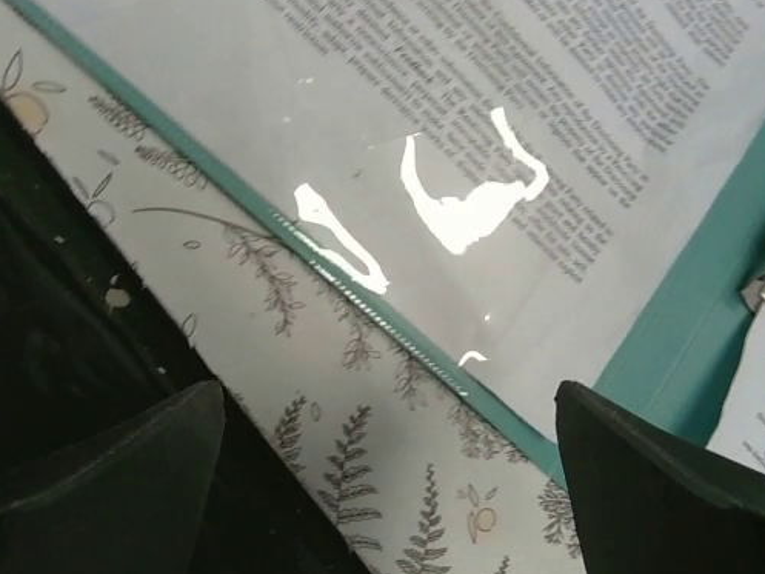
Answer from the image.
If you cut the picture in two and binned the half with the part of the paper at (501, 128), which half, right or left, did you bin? Right
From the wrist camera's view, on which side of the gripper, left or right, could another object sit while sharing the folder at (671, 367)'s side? Right
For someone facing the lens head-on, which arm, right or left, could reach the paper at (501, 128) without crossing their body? Left
